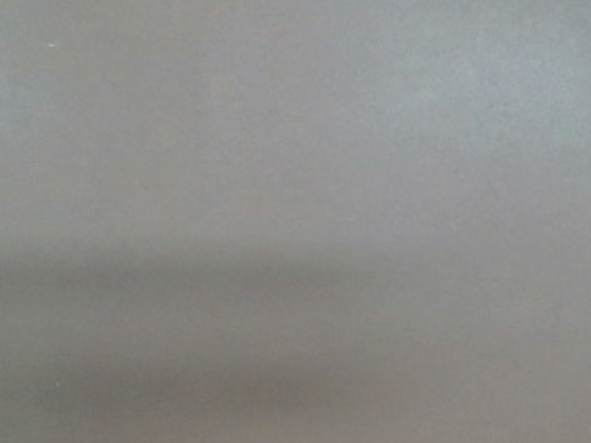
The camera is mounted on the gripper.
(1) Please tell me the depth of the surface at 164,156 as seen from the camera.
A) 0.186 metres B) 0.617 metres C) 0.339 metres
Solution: B)
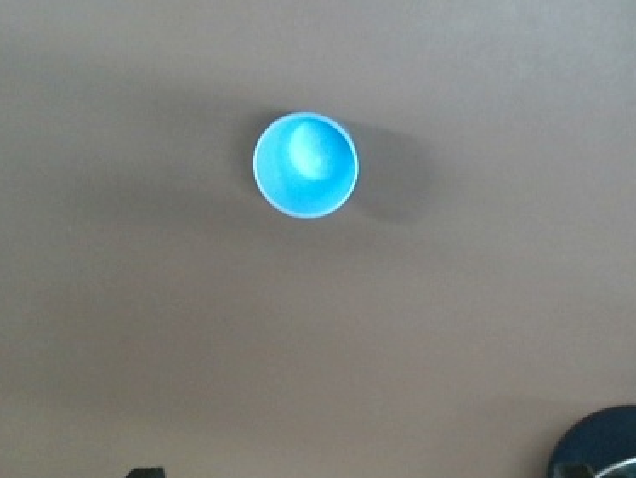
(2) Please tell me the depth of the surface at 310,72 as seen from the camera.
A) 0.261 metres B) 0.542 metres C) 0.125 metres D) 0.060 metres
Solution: B)
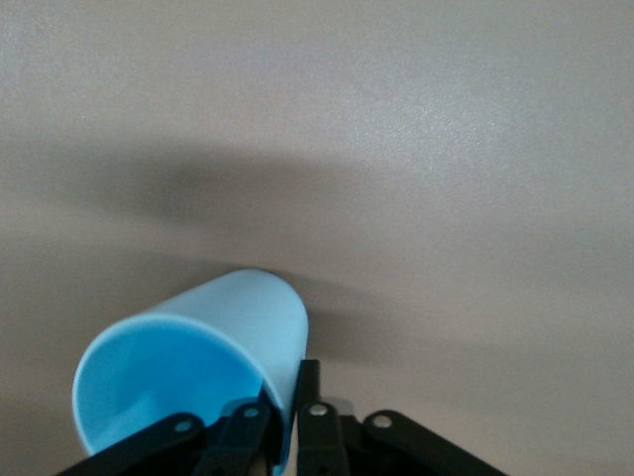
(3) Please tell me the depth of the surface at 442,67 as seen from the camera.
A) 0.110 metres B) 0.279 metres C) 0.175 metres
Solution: C)
